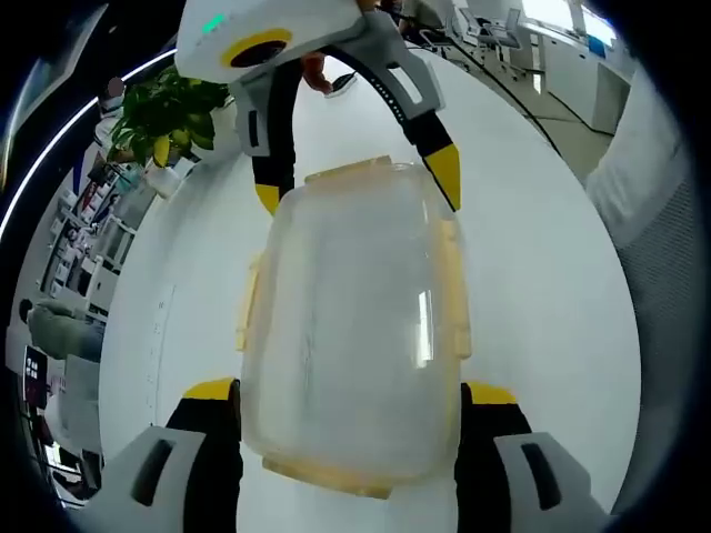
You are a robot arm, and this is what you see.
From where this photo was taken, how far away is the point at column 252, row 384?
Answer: Looks like 0.103 m.
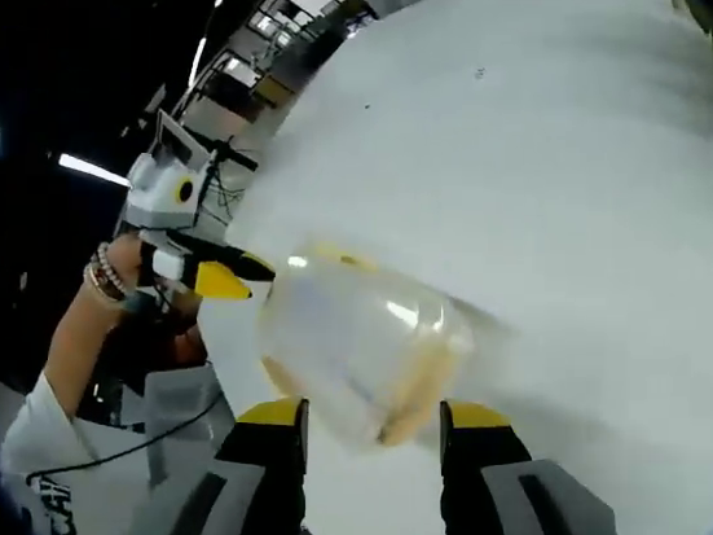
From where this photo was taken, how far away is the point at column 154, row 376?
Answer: Looks like 0.456 m.
